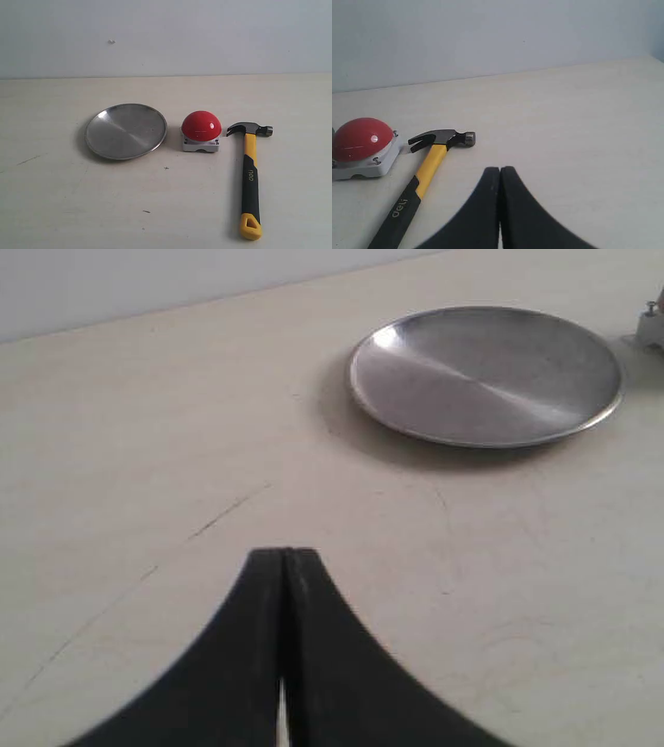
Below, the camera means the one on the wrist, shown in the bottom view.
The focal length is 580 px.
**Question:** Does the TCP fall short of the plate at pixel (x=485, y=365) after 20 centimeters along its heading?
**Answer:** Yep.

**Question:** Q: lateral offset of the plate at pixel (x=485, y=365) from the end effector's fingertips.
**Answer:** Right: 164 millimeters.

